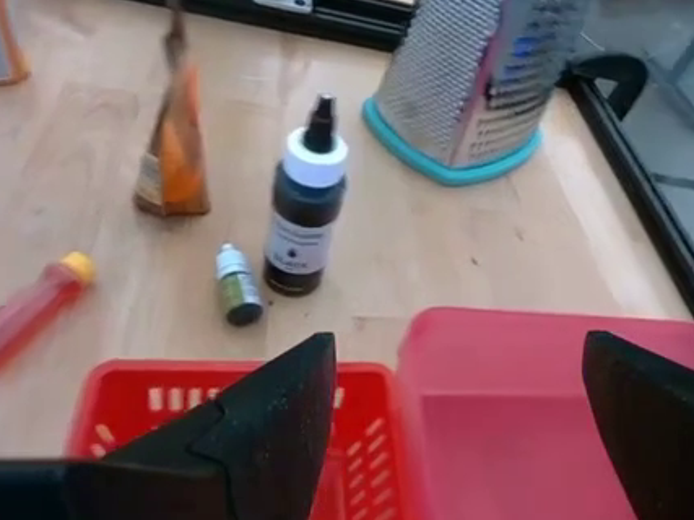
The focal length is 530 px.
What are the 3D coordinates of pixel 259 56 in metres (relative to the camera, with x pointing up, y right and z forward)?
(0.173, -0.073, 0.458)

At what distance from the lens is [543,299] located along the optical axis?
1.113 ft

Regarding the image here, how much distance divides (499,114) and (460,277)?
12.8cm

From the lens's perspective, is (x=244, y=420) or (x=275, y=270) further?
(x=275, y=270)

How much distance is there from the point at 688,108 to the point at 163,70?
3.02 metres

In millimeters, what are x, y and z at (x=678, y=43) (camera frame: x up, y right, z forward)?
(1328, 2019, 2982)

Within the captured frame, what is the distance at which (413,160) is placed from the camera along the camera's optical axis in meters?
0.40

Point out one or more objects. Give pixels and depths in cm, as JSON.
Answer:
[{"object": "small red tube", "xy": [21, 312], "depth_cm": 25.3}, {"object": "grater", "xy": [478, 67], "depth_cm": 34.2}, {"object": "brown pouch", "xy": [173, 151], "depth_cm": 27.8}, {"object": "dark dropper bottle", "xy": [304, 207], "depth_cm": 25.2}, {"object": "table", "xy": [17, 179], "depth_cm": 32.0}, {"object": "tiny green-capped bottle", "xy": [233, 285], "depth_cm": 27.9}]

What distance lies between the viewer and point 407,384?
0.698 feet

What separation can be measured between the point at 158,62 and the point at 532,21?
28.0 cm

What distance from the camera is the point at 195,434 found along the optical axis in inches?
2.59

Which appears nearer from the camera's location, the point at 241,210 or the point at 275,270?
the point at 275,270

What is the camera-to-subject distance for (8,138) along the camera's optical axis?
339 mm

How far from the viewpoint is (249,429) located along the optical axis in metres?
0.07

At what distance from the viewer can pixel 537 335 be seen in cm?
24.8

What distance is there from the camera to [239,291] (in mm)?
277

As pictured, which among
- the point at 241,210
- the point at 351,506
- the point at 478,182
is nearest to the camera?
the point at 351,506

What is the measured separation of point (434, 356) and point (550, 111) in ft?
1.18
